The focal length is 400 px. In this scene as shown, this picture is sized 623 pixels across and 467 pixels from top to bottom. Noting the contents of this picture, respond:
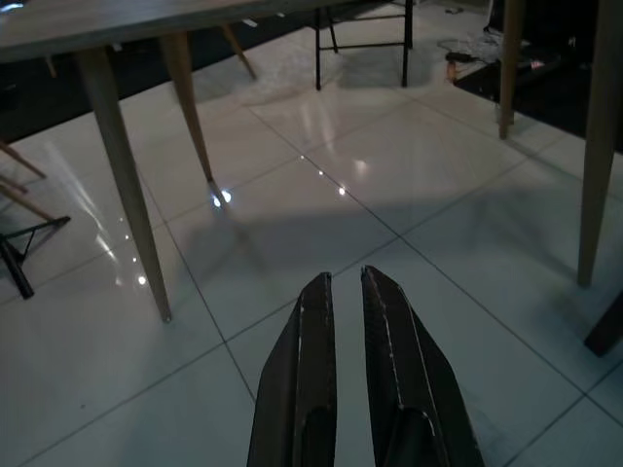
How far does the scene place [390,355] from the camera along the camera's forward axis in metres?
0.075

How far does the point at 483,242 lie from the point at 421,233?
15.0 cm

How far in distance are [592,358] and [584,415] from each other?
129 mm

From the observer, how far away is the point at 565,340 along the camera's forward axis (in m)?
0.798

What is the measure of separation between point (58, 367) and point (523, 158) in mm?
1351

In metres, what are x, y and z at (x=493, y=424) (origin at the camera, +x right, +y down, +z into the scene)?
(0.317, 0.343, 0.702)

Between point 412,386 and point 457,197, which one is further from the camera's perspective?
point 457,197

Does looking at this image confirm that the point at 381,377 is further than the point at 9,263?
No

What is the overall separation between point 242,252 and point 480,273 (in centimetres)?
60.4

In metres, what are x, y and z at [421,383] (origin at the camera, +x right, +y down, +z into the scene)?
(0.019, 0.027, 0.069)

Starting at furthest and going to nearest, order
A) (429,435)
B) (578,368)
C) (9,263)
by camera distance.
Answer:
(9,263) > (578,368) > (429,435)

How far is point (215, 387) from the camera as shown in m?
0.834

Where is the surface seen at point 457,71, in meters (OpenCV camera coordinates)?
(0.556, -0.628, 1.547)

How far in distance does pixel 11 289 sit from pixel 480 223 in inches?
51.34

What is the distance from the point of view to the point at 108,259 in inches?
45.07

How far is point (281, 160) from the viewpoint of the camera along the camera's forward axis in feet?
4.418

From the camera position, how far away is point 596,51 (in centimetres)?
64.6

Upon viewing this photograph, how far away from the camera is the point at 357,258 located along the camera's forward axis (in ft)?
3.308

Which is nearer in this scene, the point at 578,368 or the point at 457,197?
the point at 578,368

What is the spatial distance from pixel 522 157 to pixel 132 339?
117.9 cm

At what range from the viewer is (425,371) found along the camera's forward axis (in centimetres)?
7.1

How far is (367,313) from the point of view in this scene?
9.0cm

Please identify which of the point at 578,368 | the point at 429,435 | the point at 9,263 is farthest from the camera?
the point at 9,263
